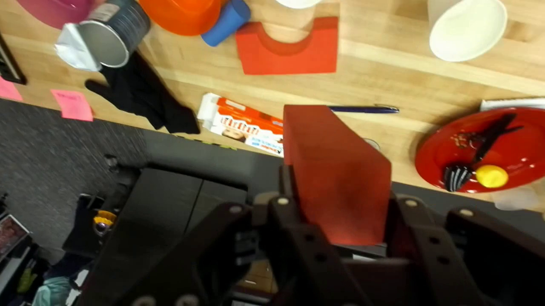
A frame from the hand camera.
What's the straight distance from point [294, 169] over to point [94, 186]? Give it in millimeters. They're about 3666 mm apart.
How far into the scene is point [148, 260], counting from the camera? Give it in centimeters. Its depth is about 237.6 cm.
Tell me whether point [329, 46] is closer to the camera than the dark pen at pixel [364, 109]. Yes
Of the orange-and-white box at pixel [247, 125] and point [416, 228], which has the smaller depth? That's point [416, 228].
